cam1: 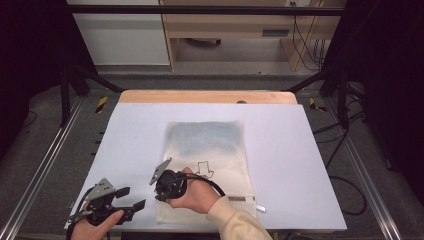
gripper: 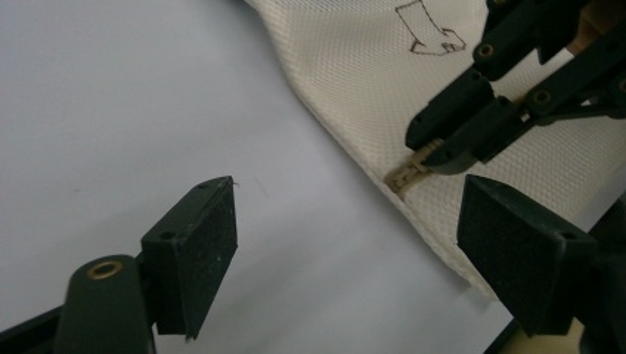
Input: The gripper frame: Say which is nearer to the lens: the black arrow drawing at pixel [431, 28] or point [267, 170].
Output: point [267, 170]
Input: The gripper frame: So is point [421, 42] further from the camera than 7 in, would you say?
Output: yep
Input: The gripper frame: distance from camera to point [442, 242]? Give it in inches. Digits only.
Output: 6.3
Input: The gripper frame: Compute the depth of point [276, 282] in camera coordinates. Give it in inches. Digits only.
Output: 5.4
